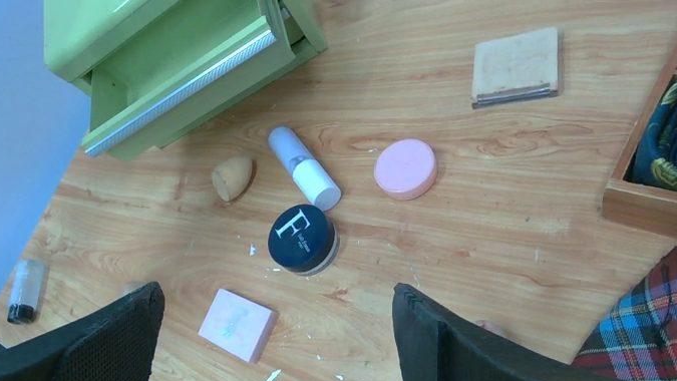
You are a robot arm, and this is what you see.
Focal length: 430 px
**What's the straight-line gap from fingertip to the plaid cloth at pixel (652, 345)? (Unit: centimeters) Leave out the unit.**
22.9

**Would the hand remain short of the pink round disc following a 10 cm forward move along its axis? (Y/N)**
Y.

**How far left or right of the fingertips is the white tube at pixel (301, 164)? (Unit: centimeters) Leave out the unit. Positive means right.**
1.0

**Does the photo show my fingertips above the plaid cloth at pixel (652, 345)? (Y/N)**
Y.

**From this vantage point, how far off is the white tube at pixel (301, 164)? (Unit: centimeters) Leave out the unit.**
42.5

